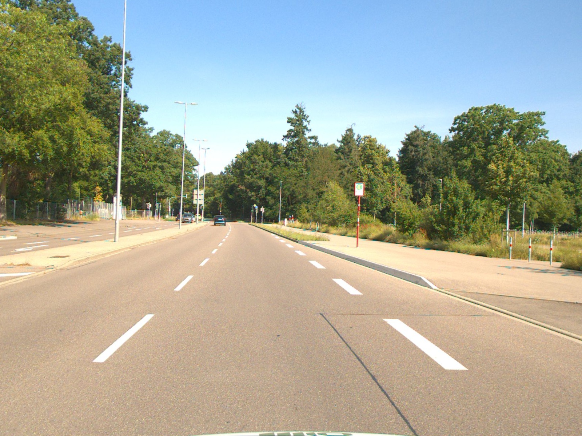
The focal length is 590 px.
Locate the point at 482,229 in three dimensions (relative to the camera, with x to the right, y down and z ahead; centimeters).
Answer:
(1119, 66, 3461)

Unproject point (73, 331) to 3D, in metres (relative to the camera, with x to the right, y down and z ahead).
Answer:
(-2.85, 1.42, 7.62)

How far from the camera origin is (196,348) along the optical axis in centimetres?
699

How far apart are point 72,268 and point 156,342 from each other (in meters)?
10.3

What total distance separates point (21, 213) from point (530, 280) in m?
55.5

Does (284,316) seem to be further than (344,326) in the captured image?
Yes

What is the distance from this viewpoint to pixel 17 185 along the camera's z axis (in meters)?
59.4

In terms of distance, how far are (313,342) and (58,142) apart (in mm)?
43169

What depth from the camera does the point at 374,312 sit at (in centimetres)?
989

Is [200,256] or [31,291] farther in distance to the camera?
[200,256]

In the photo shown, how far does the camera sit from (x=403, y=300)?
11.5 meters

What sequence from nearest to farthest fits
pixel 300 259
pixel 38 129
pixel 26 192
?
pixel 300 259
pixel 38 129
pixel 26 192

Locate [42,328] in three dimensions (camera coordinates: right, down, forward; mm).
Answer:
(-3343, 1421, 7810)

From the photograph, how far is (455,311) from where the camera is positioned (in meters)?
10.2

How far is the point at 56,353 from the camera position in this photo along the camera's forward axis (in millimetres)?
6412

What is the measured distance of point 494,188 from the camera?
29.3 meters

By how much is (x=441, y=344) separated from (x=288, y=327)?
2102 millimetres

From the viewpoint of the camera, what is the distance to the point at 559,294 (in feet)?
41.7

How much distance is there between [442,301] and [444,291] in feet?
5.91

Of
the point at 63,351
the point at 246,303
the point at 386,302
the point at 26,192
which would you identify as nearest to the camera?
the point at 63,351

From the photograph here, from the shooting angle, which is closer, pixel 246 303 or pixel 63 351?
pixel 63 351

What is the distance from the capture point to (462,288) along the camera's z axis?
1343cm

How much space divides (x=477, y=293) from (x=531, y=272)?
21.4ft
